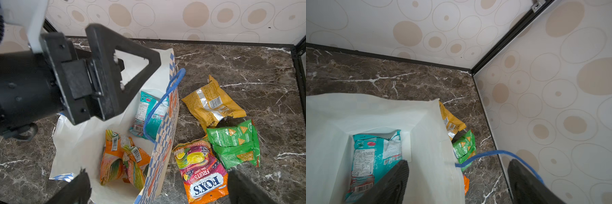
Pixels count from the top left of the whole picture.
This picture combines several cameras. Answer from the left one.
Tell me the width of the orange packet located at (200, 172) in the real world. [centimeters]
12 centimeters
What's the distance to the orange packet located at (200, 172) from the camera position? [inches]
16 inches
